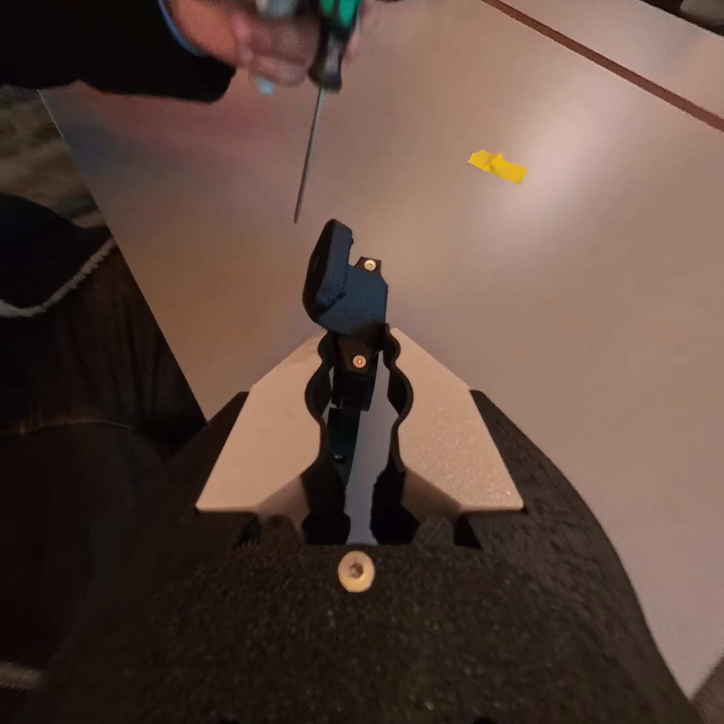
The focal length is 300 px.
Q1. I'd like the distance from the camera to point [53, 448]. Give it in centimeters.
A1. Its depth is about 23.4 cm.

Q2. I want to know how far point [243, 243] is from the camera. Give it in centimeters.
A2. It's about 27.6 cm away.

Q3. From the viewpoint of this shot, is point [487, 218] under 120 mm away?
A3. No

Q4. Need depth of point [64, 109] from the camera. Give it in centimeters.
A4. Roughly 35.3 cm from the viewpoint.

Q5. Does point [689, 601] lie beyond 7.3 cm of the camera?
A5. Yes

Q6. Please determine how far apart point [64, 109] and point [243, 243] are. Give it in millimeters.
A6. I get 311 mm.

